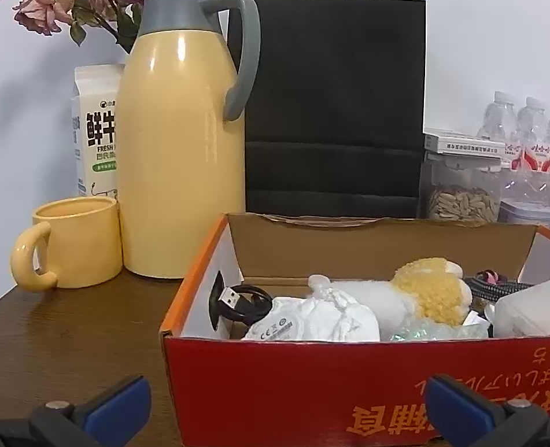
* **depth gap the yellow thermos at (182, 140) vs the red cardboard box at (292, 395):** 20.9 cm.
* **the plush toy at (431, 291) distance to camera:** 26.2 cm.
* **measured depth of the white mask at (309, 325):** 25.6 cm.
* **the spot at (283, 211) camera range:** 55.7 cm.
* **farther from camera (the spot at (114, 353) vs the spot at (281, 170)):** The spot at (281, 170).
